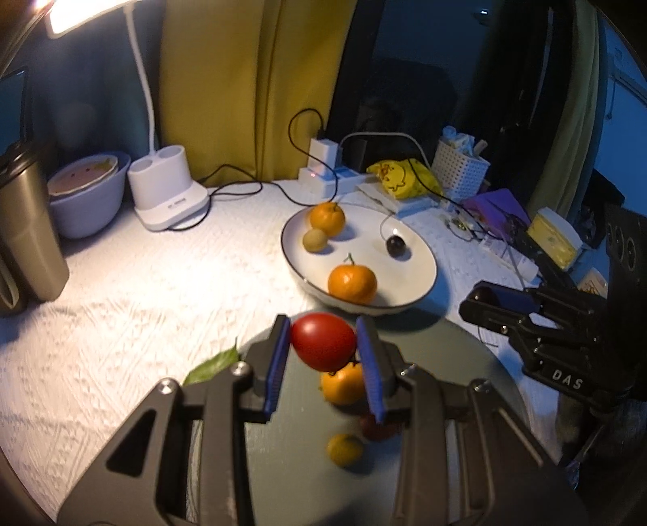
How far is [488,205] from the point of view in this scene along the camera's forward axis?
0.42 meters

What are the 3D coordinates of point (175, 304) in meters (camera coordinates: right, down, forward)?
(-0.134, 0.040, 0.197)

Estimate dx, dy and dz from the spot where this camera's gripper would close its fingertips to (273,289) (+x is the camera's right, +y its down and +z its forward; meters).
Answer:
(-0.046, -0.008, 0.107)

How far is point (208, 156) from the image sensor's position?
1.084 feet

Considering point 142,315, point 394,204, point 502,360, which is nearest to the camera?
point 142,315

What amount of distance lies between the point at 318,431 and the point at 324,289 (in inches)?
5.22

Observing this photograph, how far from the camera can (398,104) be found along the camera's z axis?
0.51 meters

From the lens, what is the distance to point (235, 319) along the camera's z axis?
0.20m

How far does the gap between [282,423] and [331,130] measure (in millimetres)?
468

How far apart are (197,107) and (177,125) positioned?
1.57 inches

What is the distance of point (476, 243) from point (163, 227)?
482 mm

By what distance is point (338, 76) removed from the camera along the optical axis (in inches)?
14.03

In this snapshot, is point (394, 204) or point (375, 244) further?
point (394, 204)

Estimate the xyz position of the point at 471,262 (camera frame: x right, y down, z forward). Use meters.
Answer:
(0.229, 0.001, 0.330)

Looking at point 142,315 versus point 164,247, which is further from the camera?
point 164,247

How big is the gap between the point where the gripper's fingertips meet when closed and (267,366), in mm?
54

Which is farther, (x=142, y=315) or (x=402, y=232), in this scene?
(x=402, y=232)

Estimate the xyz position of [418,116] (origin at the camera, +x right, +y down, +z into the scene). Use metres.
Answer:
(0.265, -0.395, 0.556)

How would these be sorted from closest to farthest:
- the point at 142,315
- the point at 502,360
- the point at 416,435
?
the point at 416,435 → the point at 142,315 → the point at 502,360

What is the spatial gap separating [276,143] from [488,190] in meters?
0.50

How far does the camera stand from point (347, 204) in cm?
32.7

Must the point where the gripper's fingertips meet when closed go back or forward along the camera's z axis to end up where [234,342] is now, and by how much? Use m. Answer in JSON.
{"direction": "forward", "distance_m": 0.056}

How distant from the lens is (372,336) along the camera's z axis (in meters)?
0.10

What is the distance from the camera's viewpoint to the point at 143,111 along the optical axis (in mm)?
206

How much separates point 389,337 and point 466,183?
405 mm

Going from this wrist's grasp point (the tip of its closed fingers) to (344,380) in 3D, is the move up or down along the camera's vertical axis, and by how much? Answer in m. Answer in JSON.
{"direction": "down", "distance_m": 0.043}

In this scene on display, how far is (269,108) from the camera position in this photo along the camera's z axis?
311 mm
